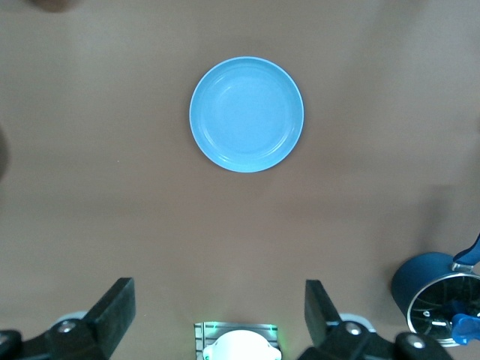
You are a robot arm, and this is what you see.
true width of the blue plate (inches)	7.9
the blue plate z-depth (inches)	20.4
